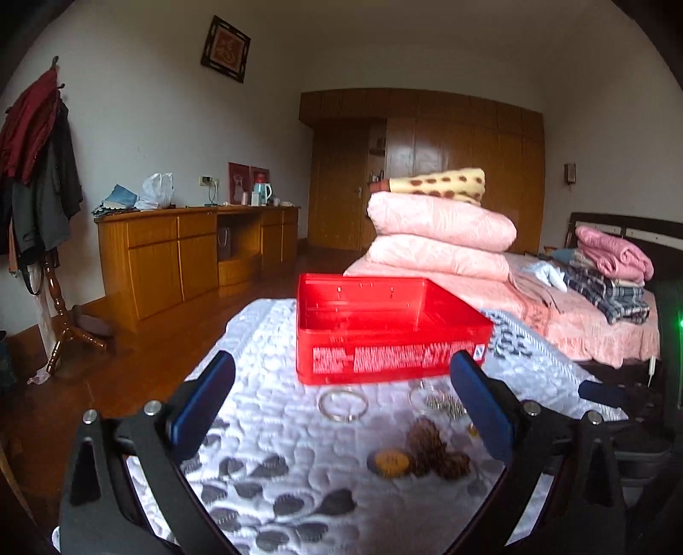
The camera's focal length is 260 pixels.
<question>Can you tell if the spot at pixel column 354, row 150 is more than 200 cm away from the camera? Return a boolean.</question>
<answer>True</answer>
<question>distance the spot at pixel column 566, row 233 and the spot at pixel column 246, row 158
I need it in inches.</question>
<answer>It comes to 148.4 in.</answer>
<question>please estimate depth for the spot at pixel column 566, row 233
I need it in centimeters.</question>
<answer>Close to 218.4 cm.</answer>
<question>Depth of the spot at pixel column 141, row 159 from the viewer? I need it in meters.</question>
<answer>The spot at pixel column 141, row 159 sits about 1.332 m away.</answer>
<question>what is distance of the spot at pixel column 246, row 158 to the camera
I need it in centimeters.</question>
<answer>255.2 cm, roughly.</answer>
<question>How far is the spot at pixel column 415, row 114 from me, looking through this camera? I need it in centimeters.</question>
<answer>Somewhere near 302.0 cm.</answer>
